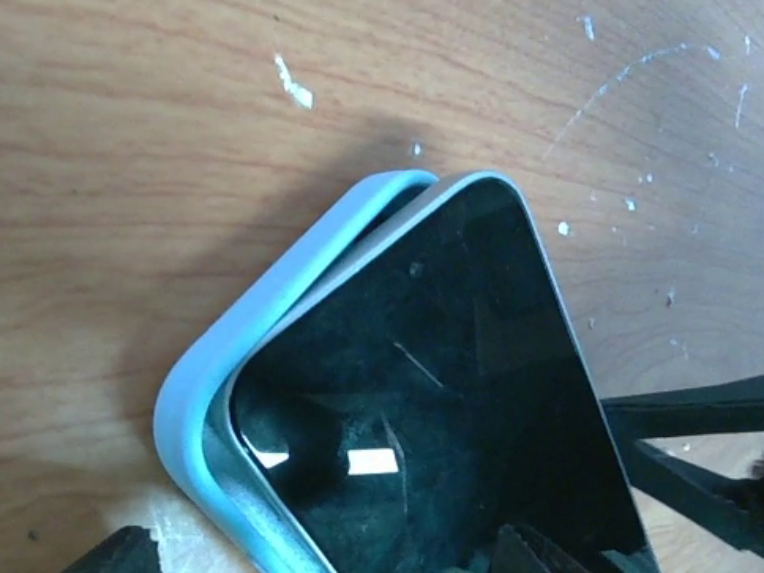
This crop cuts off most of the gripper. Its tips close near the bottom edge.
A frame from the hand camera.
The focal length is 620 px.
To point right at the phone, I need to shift 11 millimetres to the right and 15 millimetres up.
